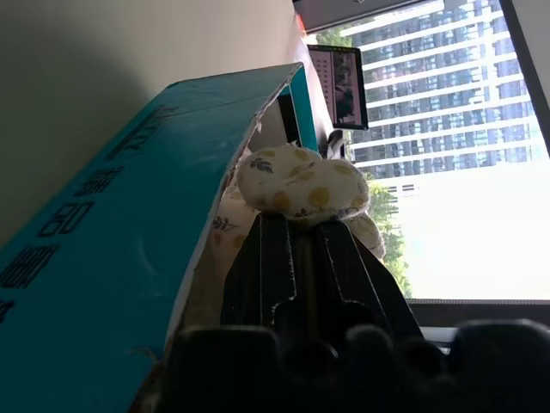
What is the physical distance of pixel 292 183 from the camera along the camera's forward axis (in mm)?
86

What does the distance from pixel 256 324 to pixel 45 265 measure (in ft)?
0.257

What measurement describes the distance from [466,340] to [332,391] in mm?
21

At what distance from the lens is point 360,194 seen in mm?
87

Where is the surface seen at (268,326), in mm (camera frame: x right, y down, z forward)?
(-1, 24, 66)

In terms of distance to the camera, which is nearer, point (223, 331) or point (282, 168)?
point (223, 331)

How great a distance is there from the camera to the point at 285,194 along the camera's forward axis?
8.5 centimetres

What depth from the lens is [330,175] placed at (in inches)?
3.42

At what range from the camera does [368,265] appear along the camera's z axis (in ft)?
0.235

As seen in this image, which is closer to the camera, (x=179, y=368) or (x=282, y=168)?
(x=179, y=368)

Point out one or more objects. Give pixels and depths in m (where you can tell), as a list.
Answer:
- box wall (130, 215)
- shoe (301, 185): 0.085 m

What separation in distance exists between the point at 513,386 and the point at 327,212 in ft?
0.159

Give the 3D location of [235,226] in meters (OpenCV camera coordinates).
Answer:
(-0.012, 0.007, 0.113)

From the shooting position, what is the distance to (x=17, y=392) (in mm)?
76

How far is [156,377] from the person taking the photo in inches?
2.63

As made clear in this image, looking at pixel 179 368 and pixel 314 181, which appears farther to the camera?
pixel 314 181

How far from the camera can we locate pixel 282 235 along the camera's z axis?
7.7cm
